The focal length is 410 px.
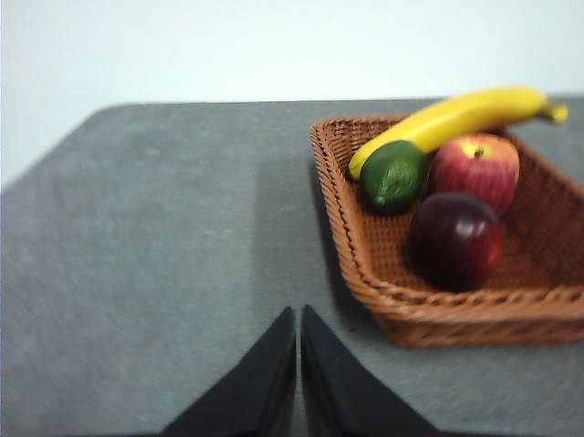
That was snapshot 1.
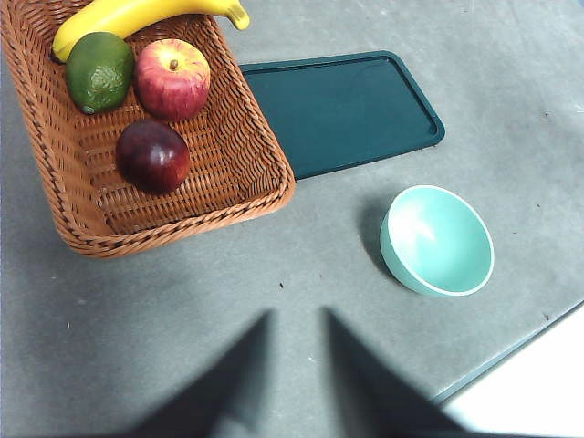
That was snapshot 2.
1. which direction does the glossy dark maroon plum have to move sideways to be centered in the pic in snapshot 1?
left
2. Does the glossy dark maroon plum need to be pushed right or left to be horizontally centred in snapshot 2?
right
